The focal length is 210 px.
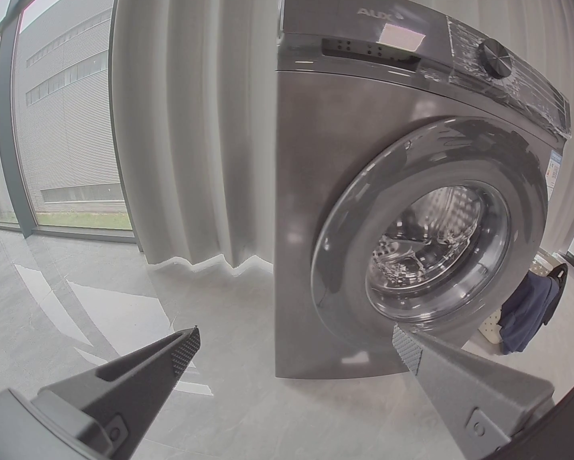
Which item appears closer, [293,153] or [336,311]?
[293,153]

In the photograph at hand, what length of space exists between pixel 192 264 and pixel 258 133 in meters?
0.69

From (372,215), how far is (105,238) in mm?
1618

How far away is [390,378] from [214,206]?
0.94 m

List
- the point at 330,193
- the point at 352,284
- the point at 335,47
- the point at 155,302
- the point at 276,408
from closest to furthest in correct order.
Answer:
the point at 335,47 → the point at 330,193 → the point at 352,284 → the point at 276,408 → the point at 155,302

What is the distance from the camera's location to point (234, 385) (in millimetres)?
528

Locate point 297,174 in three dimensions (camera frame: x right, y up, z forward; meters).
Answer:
(0.013, 0.072, 0.265)

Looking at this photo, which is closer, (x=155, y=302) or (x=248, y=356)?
(x=248, y=356)

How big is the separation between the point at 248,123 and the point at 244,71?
0.645 feet

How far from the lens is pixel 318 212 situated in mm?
288

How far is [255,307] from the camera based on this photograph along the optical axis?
2.658 feet

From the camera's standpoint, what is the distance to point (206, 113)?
0.70m

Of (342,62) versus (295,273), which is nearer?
(342,62)

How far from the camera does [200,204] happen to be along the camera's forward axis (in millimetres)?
876

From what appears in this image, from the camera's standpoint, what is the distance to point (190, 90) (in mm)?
654

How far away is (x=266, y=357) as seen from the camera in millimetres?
617

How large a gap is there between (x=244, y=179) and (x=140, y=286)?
705 mm

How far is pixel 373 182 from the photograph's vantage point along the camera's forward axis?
0.23 m

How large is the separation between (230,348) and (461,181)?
2.502ft

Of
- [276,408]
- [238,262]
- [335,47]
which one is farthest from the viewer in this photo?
[238,262]

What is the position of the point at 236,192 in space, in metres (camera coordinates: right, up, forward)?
(-0.207, 0.151, 0.828)

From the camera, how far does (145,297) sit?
79.8 centimetres

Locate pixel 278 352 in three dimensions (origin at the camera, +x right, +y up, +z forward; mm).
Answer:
(-21, -297, 466)
